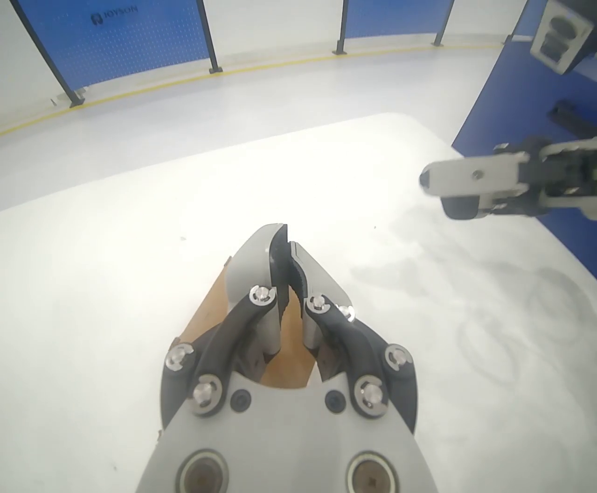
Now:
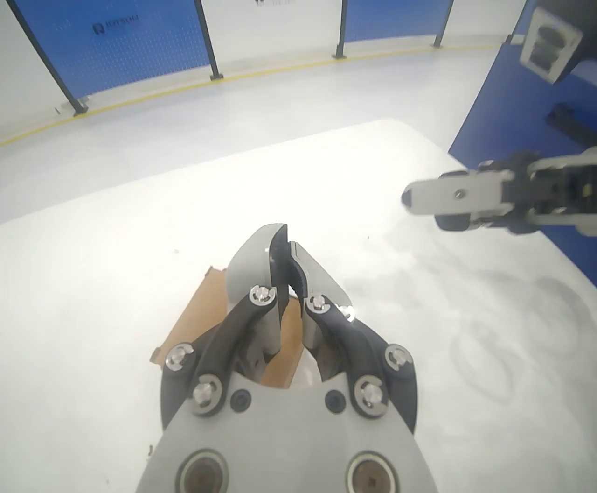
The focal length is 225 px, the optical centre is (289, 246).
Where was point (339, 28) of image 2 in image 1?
[340, 25]
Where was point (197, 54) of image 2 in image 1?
[197, 47]
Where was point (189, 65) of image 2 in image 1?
[188, 58]
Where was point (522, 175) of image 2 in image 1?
[536, 158]
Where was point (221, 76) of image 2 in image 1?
[220, 70]
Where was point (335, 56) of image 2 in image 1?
[335, 52]
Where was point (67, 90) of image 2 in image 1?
[64, 81]
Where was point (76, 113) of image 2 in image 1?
[73, 104]
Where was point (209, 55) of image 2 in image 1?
[209, 48]
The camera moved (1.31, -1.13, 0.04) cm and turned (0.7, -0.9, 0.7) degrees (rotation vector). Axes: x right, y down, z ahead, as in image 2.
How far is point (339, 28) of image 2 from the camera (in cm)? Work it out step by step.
Same point in image 1: (340, 25)
Lens distortion: too large to triangulate
Estimated depth ≈ 233.0 cm
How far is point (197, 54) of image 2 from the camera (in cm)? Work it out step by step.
Same point in image 1: (197, 47)
Lens distortion: too large to triangulate
Estimated depth ≈ 215.4 cm
